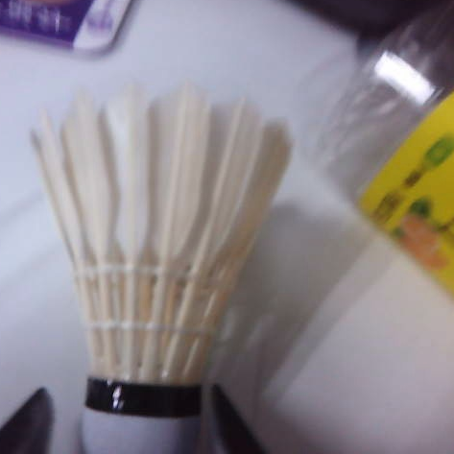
To be in line with the shuttlecock, the fingertips should slide 0.006 meters to the right.
Right now, the yellow label is 0.085 meters from the gripper tips.
The forward offset of the shuttlecock from the gripper's fingertips along the gripper's pointing direction is 0.019 meters.
